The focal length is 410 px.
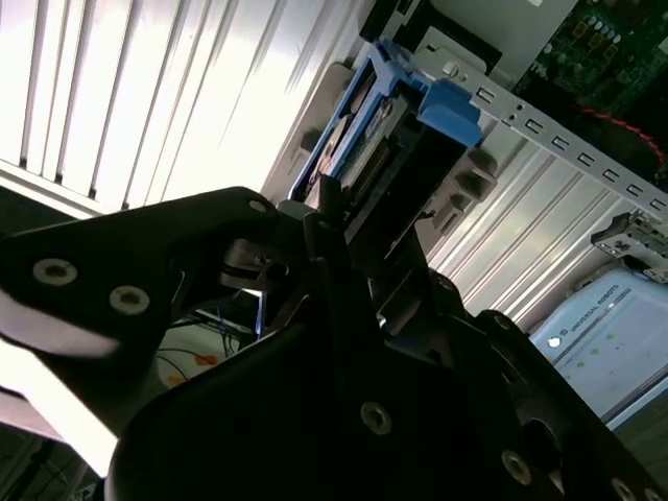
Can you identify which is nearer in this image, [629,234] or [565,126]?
[565,126]

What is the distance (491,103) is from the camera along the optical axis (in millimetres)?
249

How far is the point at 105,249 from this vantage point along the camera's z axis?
2.97 inches

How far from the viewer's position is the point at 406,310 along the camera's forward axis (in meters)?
0.123

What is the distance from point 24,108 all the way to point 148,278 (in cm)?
49.4

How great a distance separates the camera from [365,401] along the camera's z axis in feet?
0.225

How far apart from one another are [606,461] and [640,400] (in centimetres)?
67.0

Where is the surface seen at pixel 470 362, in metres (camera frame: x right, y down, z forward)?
(0.029, 0.024, 0.087)

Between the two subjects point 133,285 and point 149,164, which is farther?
point 149,164

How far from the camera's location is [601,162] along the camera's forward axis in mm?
264

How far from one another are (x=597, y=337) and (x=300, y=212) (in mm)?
554

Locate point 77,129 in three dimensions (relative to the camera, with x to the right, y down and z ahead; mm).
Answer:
(-279, -129, 447)

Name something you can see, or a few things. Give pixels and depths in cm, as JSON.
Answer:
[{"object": "disk", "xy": [381, 136], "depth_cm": 14.1}]

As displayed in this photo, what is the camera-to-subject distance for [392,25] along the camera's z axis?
232 millimetres

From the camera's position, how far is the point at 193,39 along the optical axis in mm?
393

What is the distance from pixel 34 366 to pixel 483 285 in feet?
1.731

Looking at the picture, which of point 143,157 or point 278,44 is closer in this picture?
point 278,44

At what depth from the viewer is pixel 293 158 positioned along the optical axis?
442mm
